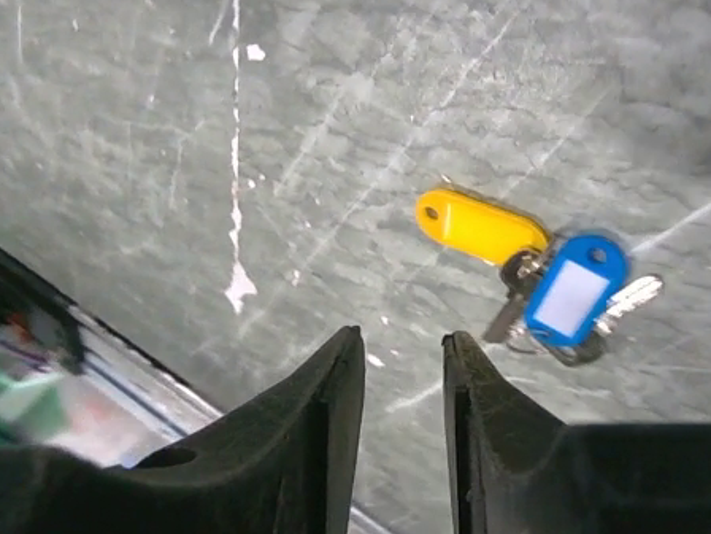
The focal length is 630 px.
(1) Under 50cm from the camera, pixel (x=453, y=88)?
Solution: Yes
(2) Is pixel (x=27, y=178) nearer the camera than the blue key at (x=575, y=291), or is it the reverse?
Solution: blue key at (x=575, y=291)
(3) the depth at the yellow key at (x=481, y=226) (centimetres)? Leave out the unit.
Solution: 20.8
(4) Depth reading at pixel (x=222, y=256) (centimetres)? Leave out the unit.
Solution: 31.9
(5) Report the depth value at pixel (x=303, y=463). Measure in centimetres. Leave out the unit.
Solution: 8.1
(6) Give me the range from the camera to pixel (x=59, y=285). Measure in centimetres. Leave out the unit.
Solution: 46.6
